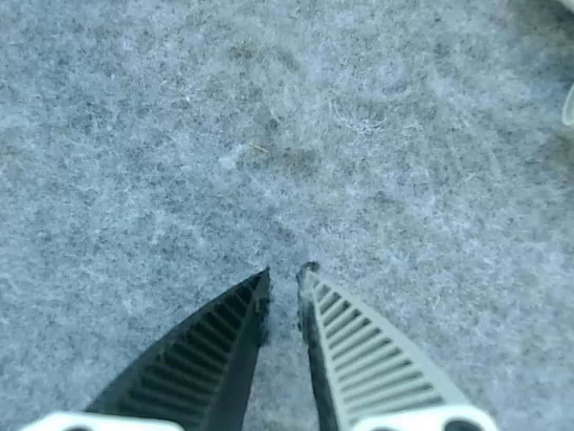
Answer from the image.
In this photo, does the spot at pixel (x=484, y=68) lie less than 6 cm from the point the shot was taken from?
No.

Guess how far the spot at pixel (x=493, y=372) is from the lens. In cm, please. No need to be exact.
13 cm.

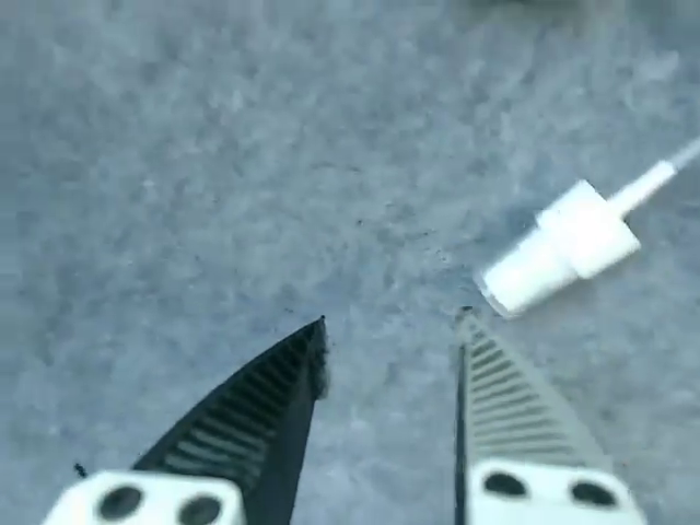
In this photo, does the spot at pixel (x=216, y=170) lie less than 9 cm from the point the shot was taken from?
No.

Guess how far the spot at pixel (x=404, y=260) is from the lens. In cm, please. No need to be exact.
16 cm.

